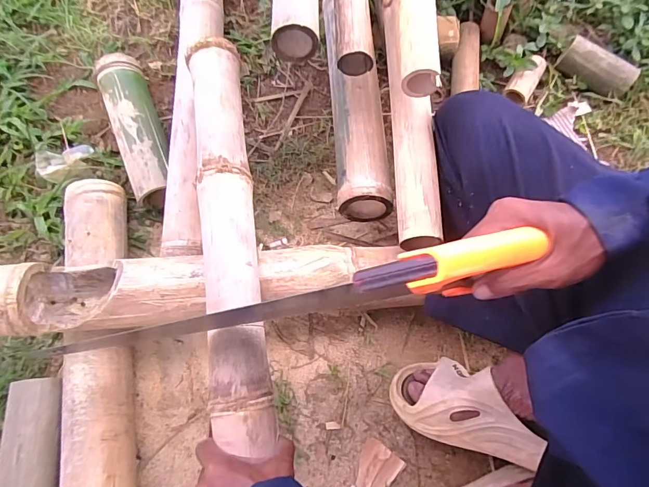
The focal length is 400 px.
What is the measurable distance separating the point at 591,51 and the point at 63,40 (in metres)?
1.02

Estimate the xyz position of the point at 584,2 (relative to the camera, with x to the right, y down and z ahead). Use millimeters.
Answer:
(516, -479, 802)

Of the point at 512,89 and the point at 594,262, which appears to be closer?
the point at 594,262

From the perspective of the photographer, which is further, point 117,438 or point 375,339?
point 375,339

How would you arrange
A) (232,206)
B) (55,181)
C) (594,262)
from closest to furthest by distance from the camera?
(594,262) < (232,206) < (55,181)

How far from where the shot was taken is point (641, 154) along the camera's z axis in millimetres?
746

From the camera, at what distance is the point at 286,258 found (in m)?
0.54

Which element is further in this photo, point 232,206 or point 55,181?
point 55,181

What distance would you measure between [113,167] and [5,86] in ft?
0.84

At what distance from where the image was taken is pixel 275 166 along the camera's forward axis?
757 millimetres

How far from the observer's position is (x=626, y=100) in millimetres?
775

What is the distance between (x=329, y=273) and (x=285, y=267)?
0.194 ft

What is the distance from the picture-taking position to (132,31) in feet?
2.72

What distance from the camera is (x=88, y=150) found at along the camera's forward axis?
28.30 inches

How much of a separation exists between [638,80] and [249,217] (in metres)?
0.79

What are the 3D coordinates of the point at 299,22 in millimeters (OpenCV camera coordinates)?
(-31, -273, 497)

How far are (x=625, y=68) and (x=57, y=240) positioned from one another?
1.05 meters

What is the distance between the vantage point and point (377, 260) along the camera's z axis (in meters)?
0.55

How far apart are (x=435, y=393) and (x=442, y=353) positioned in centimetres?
10.6

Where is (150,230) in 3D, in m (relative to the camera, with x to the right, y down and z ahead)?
(-0.302, -0.023, 0.701)

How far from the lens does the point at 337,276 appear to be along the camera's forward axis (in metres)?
0.54

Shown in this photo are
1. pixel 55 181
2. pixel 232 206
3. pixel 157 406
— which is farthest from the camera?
pixel 55 181

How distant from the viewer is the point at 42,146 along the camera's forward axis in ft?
2.41
